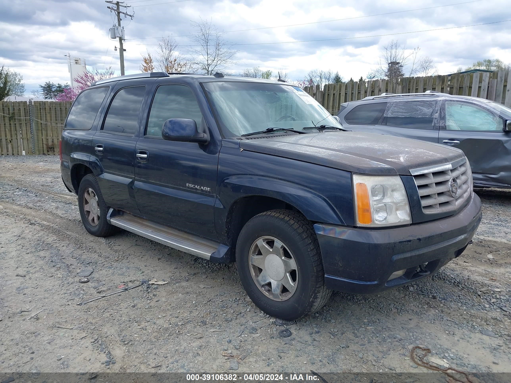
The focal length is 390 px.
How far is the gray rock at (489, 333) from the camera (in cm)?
287.5
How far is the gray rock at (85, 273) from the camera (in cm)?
410.9
